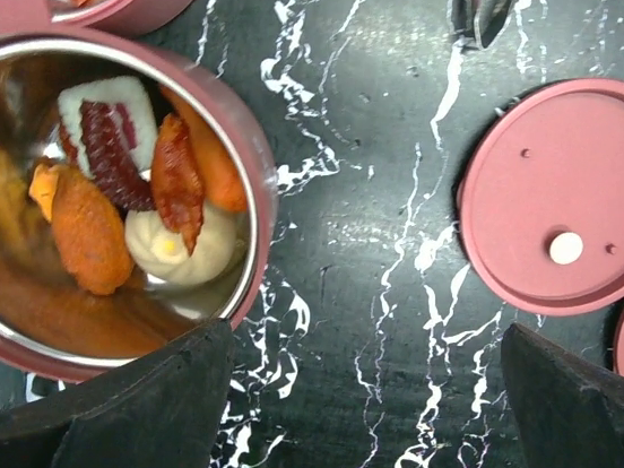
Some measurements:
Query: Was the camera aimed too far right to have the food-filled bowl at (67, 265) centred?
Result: Yes
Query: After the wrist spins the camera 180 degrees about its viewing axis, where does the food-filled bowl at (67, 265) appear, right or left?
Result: Right
